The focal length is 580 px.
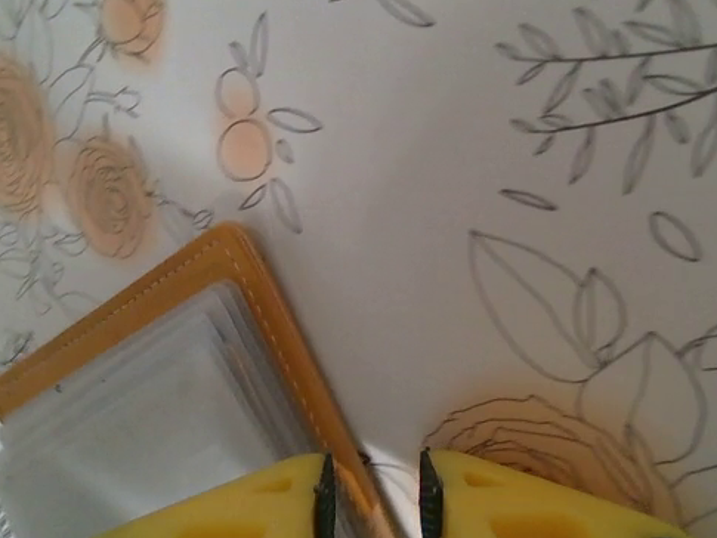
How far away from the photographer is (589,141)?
0.074 m

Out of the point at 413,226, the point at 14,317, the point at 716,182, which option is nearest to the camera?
the point at 716,182

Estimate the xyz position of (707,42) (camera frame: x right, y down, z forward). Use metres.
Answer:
(0.040, -0.026, 0.065)

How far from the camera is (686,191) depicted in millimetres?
69

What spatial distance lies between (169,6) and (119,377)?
76 millimetres

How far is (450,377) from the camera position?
0.300 ft

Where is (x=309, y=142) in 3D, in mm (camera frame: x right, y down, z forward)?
(-8, -21, 97)

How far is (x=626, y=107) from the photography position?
71 mm

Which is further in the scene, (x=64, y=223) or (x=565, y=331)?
(x=64, y=223)

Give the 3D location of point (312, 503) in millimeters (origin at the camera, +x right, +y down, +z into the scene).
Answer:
(-6, 30, 74)

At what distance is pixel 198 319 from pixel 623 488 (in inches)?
3.00

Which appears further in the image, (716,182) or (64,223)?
(64,223)

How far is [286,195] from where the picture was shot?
10.2 cm

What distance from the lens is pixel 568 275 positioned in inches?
3.09

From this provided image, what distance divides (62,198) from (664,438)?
0.436ft

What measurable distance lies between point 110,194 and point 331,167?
0.060 meters

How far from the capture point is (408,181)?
8.9 cm

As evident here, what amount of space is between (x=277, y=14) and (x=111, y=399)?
3.42 inches

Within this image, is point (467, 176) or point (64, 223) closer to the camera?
point (467, 176)

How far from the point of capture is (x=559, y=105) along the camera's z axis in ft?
0.246

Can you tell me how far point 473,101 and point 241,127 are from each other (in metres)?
0.044

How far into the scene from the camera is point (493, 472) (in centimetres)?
8.0

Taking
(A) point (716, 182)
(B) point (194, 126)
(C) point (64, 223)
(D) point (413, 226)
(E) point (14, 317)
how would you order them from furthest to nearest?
(E) point (14, 317)
(C) point (64, 223)
(B) point (194, 126)
(D) point (413, 226)
(A) point (716, 182)
